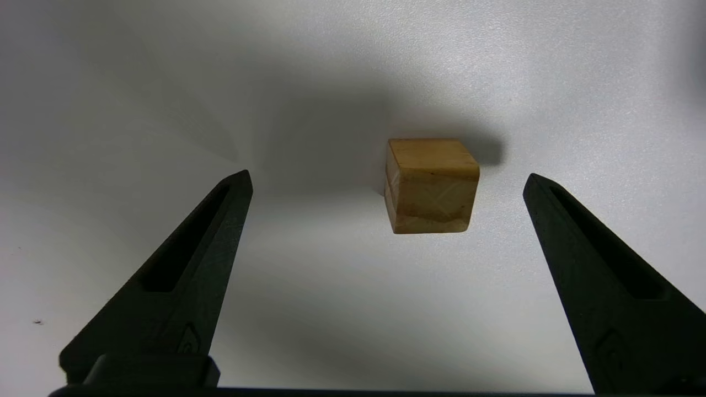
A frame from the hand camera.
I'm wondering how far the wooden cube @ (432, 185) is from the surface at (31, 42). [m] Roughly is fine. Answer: About 0.13 meters.
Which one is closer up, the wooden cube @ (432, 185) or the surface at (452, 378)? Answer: The wooden cube @ (432, 185).
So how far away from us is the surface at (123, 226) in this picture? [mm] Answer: About 148 millimeters.
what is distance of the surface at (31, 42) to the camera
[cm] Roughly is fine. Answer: About 11 centimeters.
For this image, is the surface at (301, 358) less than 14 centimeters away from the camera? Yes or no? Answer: No.
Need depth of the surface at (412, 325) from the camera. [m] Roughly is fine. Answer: About 0.19 meters.
